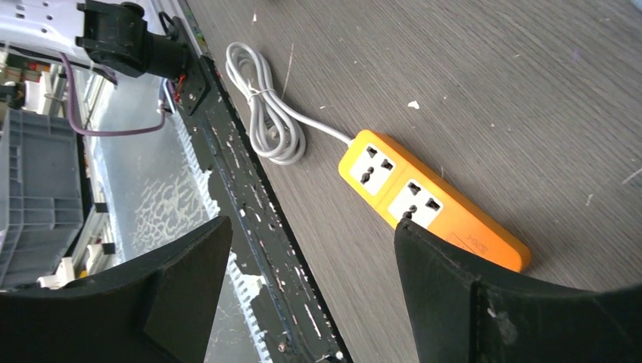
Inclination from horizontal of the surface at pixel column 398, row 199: 0°
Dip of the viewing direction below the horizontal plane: 49°
